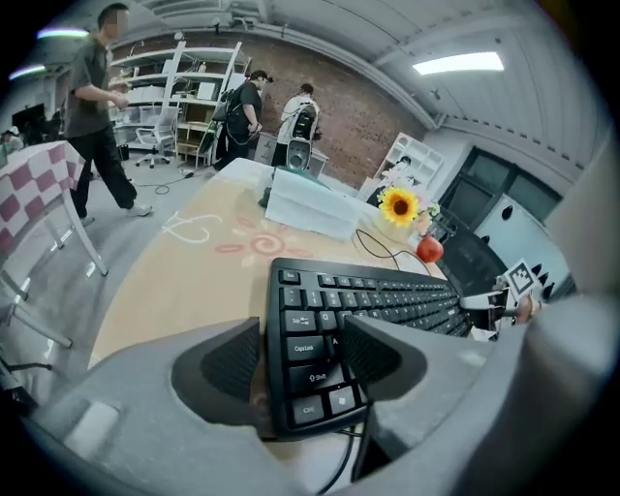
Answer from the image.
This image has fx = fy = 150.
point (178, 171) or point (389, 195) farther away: point (178, 171)
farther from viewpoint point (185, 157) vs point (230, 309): point (185, 157)
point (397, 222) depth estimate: 310 millimeters
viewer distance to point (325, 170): 2934 millimeters
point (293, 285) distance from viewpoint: 133 millimeters
